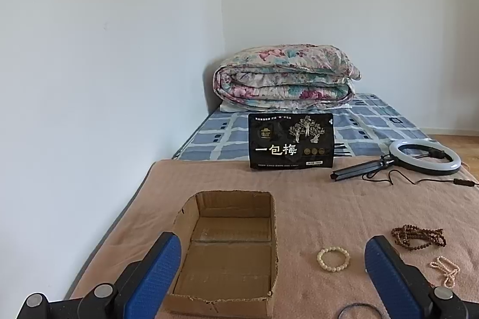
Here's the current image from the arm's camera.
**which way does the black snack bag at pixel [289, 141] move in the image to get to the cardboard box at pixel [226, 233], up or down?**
down

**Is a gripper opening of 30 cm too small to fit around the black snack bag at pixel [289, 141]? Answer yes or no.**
No.

